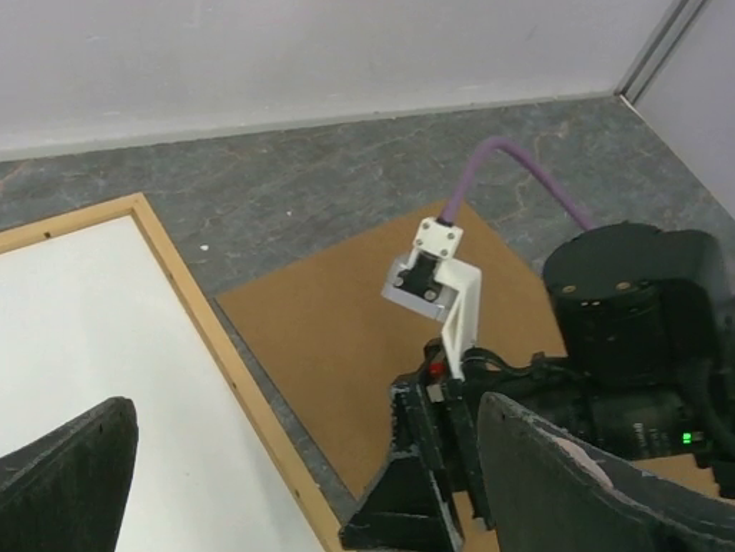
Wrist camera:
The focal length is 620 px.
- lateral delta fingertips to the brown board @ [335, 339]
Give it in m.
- right by 0.024 m
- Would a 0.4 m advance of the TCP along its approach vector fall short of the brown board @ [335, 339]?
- no
